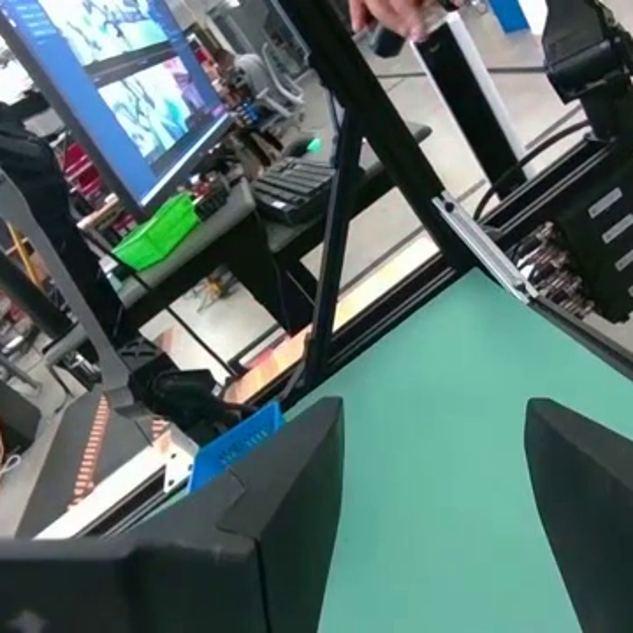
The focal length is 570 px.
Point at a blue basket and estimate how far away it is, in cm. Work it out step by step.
Position in the image: (210, 456)
Opposite edges: (192, 475), (280, 410)
Apparent size = sqrt((280 - 192)**2 + (475 - 410)**2) = 109 px
Actual size ~ 11.3 cm
Depth = focal length * actual size / apparent size = 570 * 11.3 / 109 = 59.1 cm
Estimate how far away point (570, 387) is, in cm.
44.7
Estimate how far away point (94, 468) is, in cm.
292.0
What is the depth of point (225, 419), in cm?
66.1
